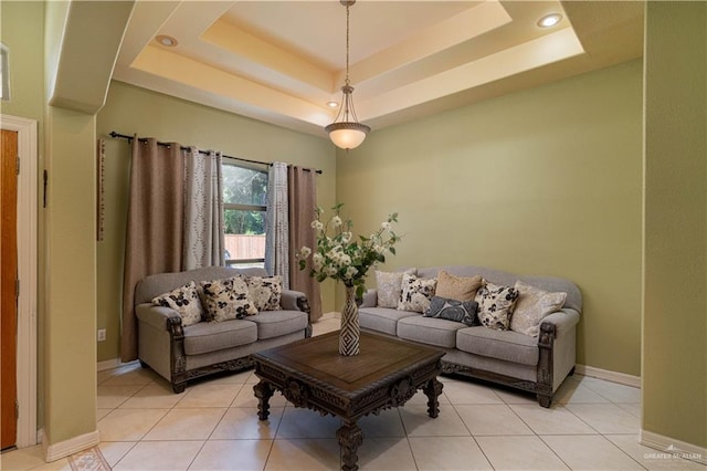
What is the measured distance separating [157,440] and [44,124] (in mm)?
2207

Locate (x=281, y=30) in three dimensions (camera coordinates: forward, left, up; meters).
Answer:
(3.47, 0.72, 2.04)

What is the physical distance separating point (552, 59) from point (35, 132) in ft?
13.6

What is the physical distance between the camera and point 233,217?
466 cm

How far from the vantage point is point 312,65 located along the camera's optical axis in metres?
4.18

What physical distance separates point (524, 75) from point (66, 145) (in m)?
3.87

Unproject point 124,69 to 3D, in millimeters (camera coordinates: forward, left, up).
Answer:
(3314, 2184, 1584)

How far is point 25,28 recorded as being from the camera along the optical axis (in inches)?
89.4

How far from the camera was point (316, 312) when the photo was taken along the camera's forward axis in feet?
17.3

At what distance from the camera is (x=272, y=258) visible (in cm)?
483

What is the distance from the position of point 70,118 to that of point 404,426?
9.84 ft

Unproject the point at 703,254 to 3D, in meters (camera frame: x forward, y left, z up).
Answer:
(2.09, -2.10, -0.12)

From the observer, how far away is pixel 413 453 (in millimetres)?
2166

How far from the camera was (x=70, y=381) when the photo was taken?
2162mm

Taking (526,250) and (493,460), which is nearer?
(493,460)

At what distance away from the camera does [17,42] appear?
2242 millimetres

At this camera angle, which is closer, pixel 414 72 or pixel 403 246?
pixel 414 72

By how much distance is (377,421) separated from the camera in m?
2.54

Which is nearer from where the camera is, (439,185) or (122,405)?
(122,405)

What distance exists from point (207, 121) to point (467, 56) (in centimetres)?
307

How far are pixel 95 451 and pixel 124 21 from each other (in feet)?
8.16

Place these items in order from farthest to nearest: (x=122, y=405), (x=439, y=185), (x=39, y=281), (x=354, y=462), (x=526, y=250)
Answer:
1. (x=439, y=185)
2. (x=526, y=250)
3. (x=122, y=405)
4. (x=39, y=281)
5. (x=354, y=462)

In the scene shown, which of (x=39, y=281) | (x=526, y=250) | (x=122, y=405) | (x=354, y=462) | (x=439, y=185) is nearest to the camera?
(x=354, y=462)
